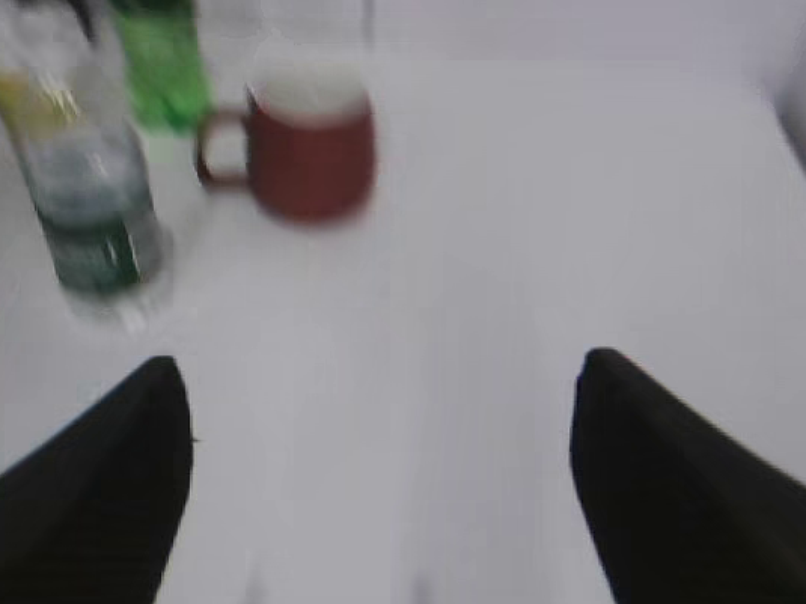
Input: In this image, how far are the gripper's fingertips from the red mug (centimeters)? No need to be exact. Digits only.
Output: 32
